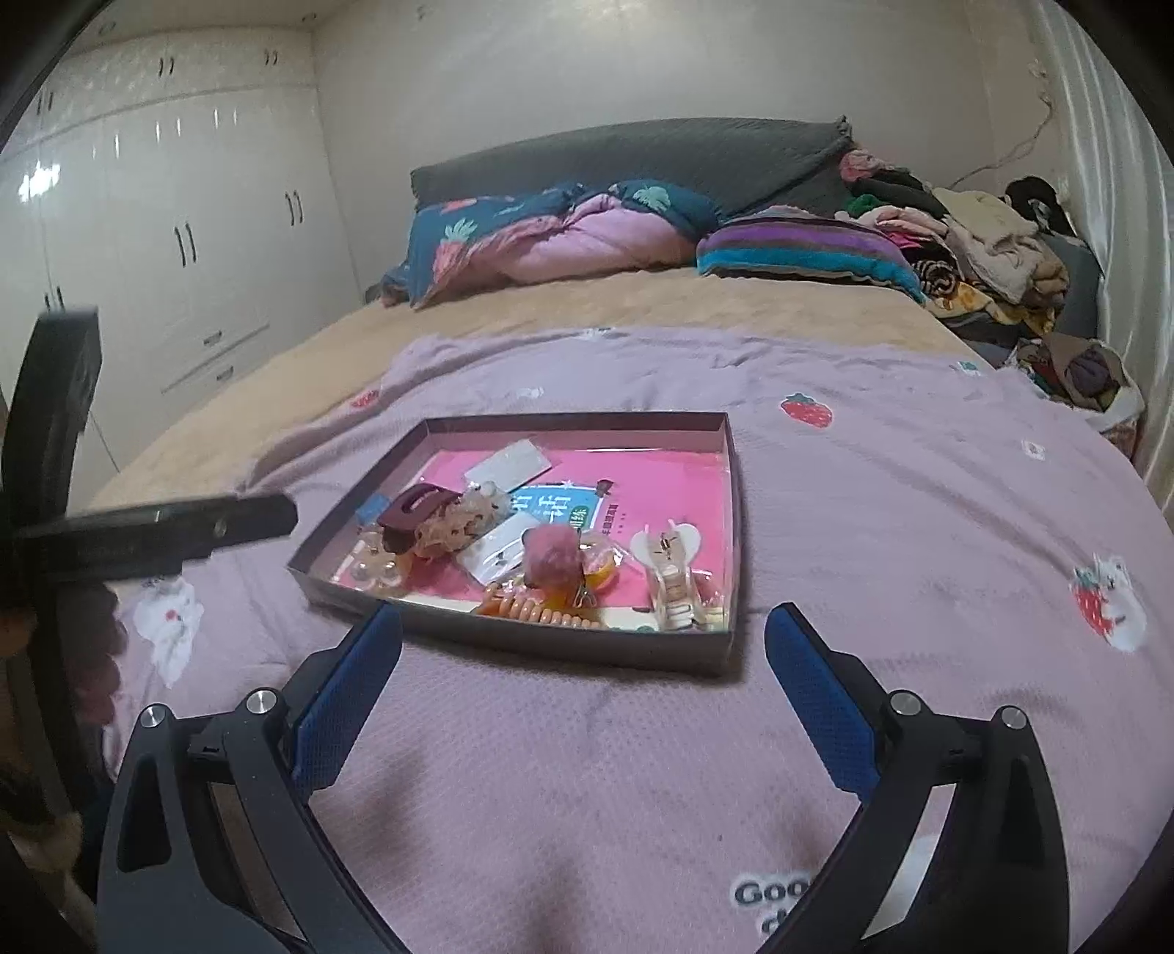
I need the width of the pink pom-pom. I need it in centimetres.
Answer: 3.2cm.
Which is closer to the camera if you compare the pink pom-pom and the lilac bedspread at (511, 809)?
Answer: The lilac bedspread.
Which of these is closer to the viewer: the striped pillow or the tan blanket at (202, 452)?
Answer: The tan blanket.
